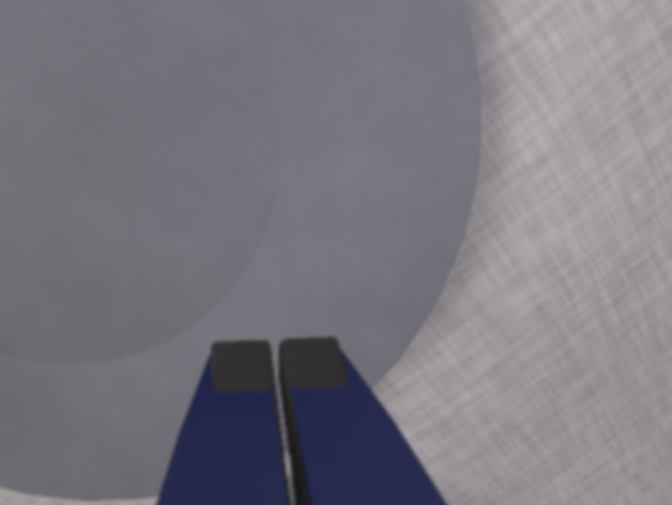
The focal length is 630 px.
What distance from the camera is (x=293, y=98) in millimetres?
132

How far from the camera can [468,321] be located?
172 millimetres

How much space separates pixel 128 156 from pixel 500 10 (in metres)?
0.092

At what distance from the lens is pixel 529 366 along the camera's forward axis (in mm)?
184

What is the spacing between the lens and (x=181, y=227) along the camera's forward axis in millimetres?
142

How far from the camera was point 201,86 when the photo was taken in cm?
12.9

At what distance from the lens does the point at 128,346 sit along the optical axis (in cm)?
15.4

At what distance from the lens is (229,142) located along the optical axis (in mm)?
135

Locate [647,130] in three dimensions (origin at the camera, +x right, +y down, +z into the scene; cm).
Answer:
(8.6, -3.2, 15.5)

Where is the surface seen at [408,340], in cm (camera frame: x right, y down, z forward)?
(1.8, 2.2, 15.4)

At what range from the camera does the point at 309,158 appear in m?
0.137

